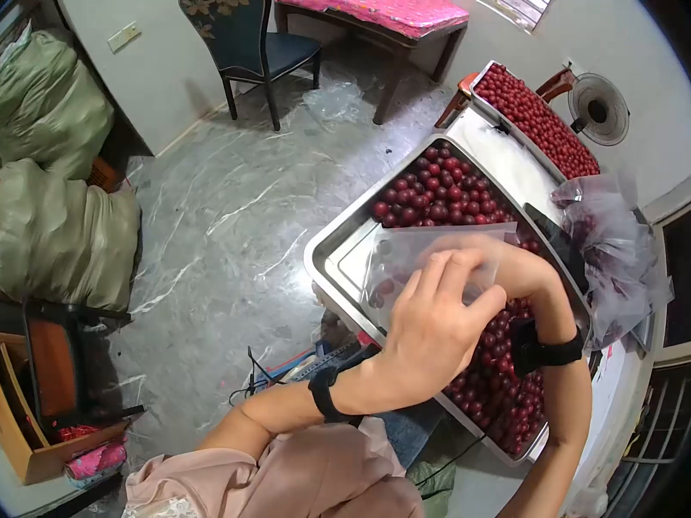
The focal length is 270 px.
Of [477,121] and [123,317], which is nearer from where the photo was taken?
[477,121]

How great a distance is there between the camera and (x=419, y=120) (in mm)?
1693

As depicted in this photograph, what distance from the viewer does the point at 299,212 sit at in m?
1.360

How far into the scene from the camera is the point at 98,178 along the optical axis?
103.5 cm

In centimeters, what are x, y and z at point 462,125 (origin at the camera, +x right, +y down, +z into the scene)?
(28.3, -31.2, 52.7)

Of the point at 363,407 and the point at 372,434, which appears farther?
the point at 372,434

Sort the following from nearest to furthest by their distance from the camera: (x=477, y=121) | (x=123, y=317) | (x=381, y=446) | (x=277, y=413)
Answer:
(x=277, y=413), (x=381, y=446), (x=477, y=121), (x=123, y=317)

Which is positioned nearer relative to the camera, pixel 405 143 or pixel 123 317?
pixel 123 317

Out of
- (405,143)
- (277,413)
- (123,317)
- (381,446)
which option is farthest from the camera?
(405,143)

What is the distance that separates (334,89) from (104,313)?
195.4 cm

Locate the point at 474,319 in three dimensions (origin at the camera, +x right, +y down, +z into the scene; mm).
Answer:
(91, 42, 167)

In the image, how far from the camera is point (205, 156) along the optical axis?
1357 mm

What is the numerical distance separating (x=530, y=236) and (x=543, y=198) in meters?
0.144

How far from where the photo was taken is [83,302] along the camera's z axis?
773 millimetres

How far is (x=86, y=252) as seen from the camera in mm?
731

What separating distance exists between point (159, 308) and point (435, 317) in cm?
135.9

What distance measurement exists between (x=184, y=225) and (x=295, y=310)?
76.4 centimetres

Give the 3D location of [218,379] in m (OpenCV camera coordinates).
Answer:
(-0.595, 0.583, 1.071)

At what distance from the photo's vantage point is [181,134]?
1.374m

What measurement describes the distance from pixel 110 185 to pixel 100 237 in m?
0.637

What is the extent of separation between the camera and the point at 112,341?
96.5cm

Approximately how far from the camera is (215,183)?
1.328 m

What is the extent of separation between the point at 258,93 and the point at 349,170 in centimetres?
87.6
